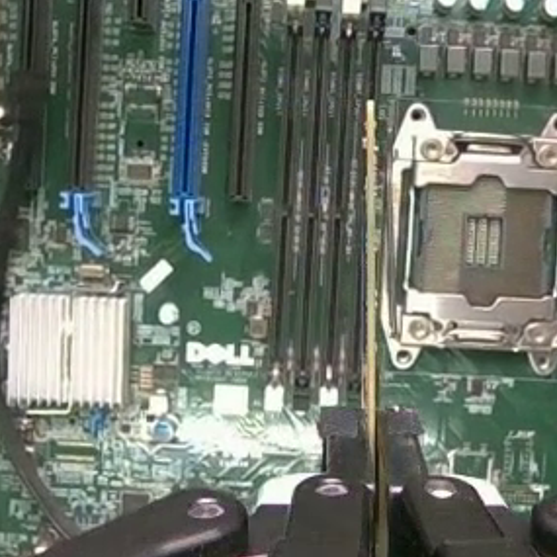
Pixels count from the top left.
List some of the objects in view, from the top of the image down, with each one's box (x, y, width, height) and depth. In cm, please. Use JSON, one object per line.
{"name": "black memory slot", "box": [297, 10, 35, 377], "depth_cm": 29.9}
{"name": "black memory slot", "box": [272, 20, 31, 347], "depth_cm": 29.6}
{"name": "black memory slot", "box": [324, 23, 32, 360], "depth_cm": 29.9}
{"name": "silver heatsink", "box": [6, 293, 125, 114], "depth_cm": 29.6}

